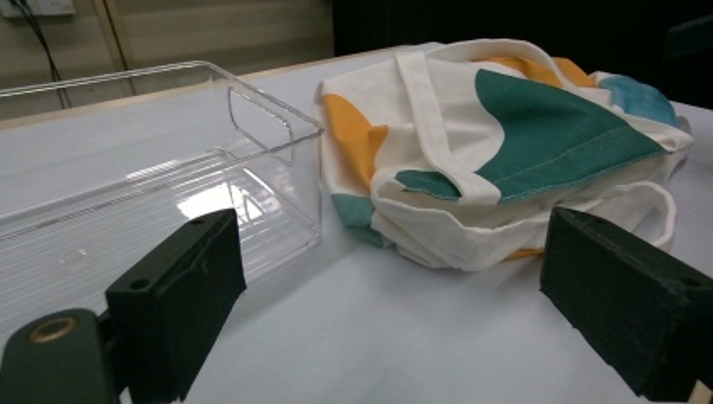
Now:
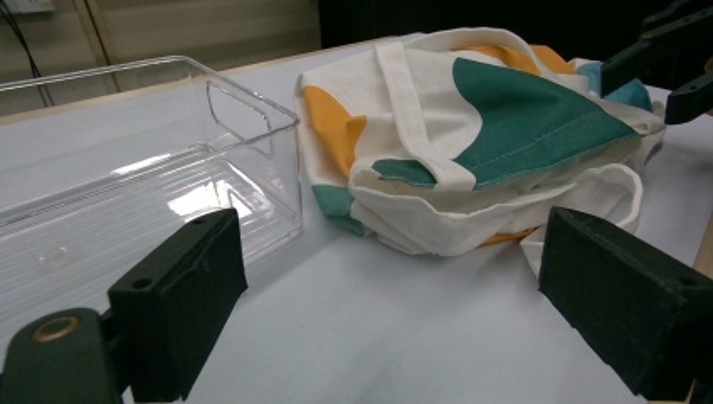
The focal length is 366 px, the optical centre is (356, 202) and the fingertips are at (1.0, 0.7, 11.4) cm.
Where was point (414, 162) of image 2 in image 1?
[437, 174]
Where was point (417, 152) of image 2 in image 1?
[440, 163]
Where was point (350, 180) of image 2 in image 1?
[373, 192]
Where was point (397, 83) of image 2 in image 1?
[419, 93]
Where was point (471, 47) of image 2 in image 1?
[491, 59]
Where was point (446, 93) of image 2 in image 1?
[468, 104]
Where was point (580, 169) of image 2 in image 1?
[606, 185]
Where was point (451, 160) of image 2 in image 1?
[474, 173]
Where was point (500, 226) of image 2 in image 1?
[523, 241]
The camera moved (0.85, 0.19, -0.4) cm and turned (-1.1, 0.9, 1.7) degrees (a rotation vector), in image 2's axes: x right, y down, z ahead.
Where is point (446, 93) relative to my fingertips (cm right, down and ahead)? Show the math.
In image 1: (468, 104)
Lens distortion: small
With the camera's turn undone = (468, 104) rotated by (1.1, -0.9, -1.7) degrees = (459, 94)
Parallax in x = 459 - 446 = 13 px
Pixels from centre = 459 - 356 = 103 px
Depth = (focal length * move right - pixels from centre * move ahead) / parallax = (366 * 0.85 - 103 * (-0.4)) / 13 = (311.1 - (-41.2)) / 13 = 352.3 / 13 = 27.1 cm
Right of the camera = (x - centre x) * depth / focal length = (446 - 356) * 27.1 / 366 = 6.7 cm
Down from the camera = (y - centre y) * depth / focal length = (93 - 202) * 27.1 / 366 = -8.1 cm
From the fingertips = (right, down, depth) - fingertips = (6.7, -8.1, 27.1) - (1.0, 0.7, 11.4) = (5.7, -8.8, 15.7) cm
Between the fingers? no
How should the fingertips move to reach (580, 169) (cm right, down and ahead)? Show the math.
In image 1: (606, 185)
Lens distortion: small
With the camera's turn undone = (606, 185) rotated by (1.1, -0.9, -1.7) degrees = (597, 171)
Parallax in x = 597 - 580 = 17 px
Pixels from centre = 597 - 356 = 241 px
Depth = (focal length * move right - pixels from centre * move ahead) / parallax = (366 * 0.85 - 241 * (-0.4)) / 17 = (311.1 - (-96.4)) / 17 = 407.5 / 17 = 24.0 cm
Right of the camera = (x - centre x) * depth / focal length = (580 - 356) * 24.0 / 366 = 14.7 cm
Down from the camera = (y - centre y) * depth / focal length = (169 - 202) * 24.0 / 366 = -2.2 cm
From the fingertips = (right, down, depth) - fingertips = (14.7, -2.2, 24.0) - (1.0, 0.7, 11.4) = (13.7, -2.9, 12.6) cm
Between the fingers? no
